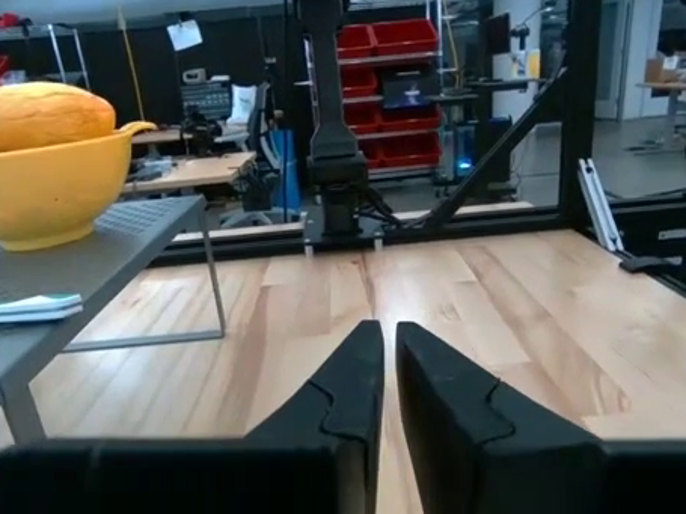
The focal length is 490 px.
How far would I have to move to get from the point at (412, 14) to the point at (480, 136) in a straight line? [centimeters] approx. 152.9cm
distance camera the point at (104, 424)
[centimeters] approx. 40.0cm
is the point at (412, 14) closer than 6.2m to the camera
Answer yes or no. yes
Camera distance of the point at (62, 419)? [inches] approx. 16.2in
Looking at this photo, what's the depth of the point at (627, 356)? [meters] approx. 0.423m
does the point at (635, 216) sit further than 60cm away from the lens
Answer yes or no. yes
